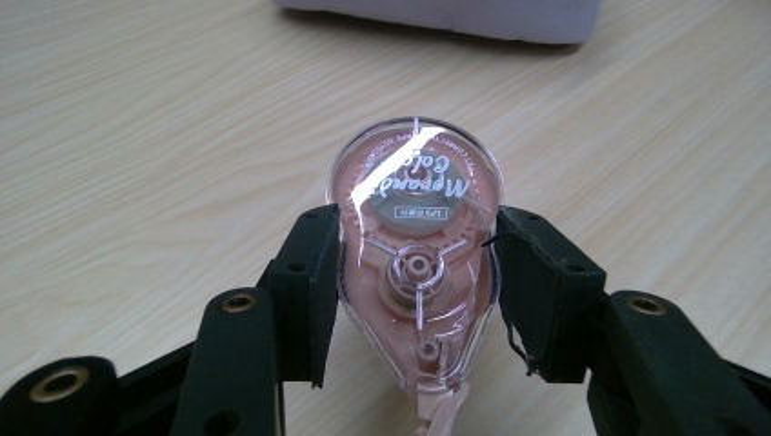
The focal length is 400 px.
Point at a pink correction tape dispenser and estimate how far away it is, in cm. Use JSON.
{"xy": [415, 177], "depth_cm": 9.8}
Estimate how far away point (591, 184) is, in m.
0.179
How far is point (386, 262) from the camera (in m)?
0.090
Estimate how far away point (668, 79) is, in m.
0.222
